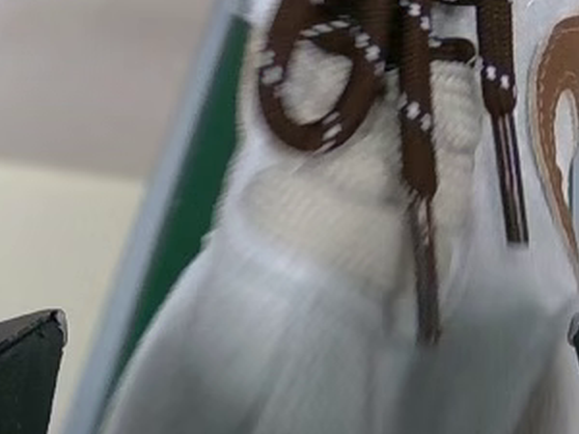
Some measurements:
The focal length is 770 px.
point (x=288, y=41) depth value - 11 centimetres.
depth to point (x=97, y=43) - 29 centimetres.
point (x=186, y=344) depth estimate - 11 centimetres.
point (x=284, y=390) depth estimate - 10 centimetres.
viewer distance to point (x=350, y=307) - 10 centimetres.
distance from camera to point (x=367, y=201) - 10 centimetres.
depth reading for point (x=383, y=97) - 11 centimetres.
